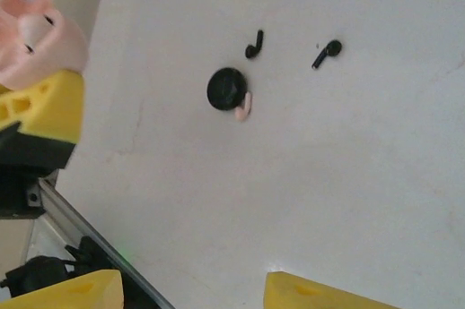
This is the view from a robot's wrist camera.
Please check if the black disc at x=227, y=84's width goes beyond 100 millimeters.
No.
